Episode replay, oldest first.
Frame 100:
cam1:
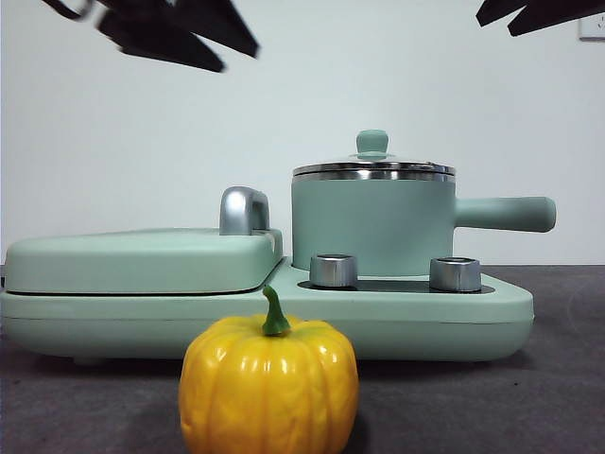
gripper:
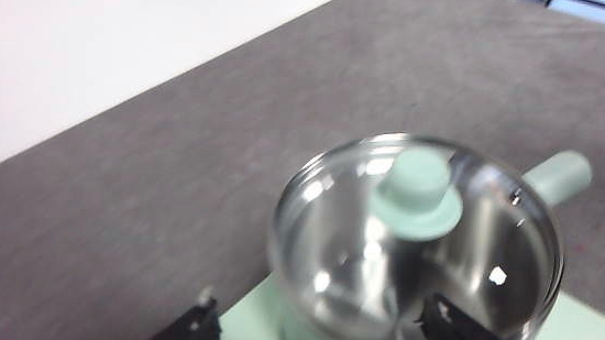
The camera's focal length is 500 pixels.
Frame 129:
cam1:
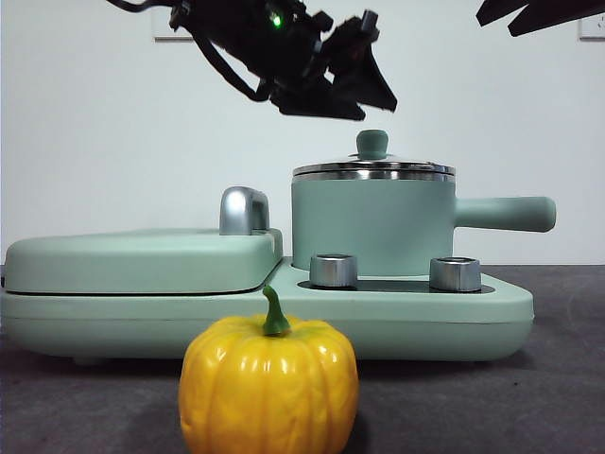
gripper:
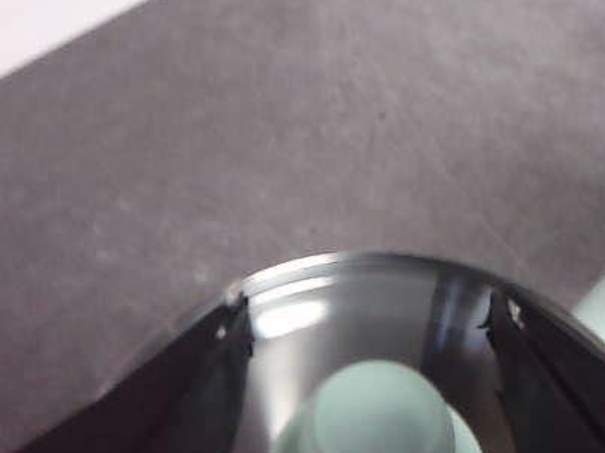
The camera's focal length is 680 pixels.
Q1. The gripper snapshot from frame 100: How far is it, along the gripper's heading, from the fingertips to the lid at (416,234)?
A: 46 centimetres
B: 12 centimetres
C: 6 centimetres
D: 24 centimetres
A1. B

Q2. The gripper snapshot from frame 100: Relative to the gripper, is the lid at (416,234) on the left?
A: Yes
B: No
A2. B

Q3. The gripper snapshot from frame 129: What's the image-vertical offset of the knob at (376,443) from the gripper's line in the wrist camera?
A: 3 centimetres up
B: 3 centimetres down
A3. B

